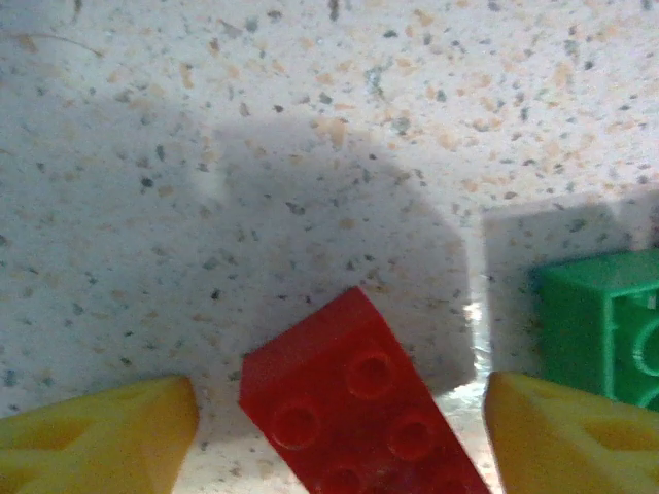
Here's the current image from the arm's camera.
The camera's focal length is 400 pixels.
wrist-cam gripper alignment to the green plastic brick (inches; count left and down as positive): [-2.1, -1.0]
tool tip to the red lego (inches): 0.7
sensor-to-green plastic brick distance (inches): 3.1
